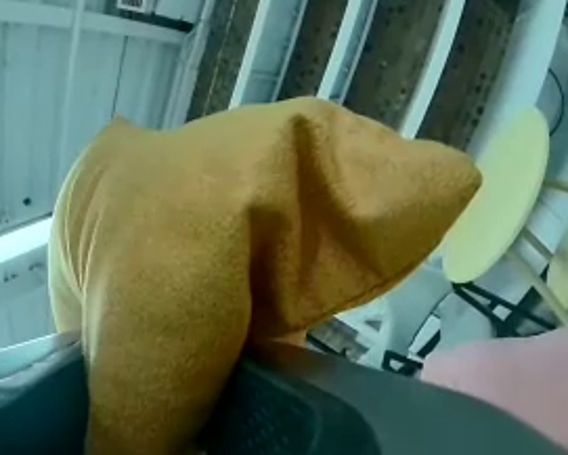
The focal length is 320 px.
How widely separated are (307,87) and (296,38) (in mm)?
330

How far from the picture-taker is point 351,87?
2.001 m

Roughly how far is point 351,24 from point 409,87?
75.2cm

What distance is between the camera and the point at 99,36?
1.563m

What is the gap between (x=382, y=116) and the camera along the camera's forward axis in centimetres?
201.7

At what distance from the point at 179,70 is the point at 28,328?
2.781 meters

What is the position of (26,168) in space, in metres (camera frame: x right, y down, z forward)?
(-1.606, -0.345, 1.538)

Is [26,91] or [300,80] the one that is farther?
[300,80]

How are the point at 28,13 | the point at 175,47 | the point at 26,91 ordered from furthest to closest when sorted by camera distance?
the point at 175,47 > the point at 26,91 > the point at 28,13

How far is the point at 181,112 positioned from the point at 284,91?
0.851 metres

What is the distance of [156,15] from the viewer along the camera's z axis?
5.843 ft

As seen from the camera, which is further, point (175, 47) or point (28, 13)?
point (175, 47)

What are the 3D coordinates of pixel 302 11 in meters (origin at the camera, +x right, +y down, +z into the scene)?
(0.211, -1.365, 1.858)

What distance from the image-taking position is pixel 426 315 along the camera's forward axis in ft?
4.998

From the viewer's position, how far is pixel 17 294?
5.974 ft

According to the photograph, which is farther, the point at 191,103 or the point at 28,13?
the point at 191,103

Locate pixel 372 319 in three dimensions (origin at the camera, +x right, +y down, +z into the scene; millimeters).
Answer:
(480, 488, 1796)

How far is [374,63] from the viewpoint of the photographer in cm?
190.7

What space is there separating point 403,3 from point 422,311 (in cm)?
167.1

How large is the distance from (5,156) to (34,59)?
0.627m

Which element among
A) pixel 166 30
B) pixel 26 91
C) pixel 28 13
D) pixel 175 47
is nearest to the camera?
pixel 28 13

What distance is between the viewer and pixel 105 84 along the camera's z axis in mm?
1832

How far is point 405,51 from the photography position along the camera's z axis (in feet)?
5.999
